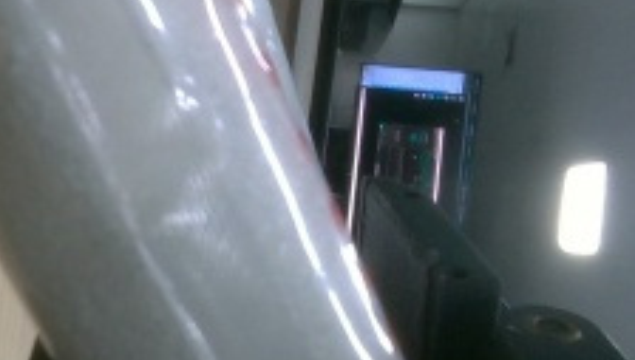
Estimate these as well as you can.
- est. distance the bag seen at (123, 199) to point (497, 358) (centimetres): 5
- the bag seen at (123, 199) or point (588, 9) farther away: point (588, 9)
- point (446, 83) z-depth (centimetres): 362
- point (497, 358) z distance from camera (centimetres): 7
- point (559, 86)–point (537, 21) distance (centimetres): 41
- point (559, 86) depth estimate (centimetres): 341
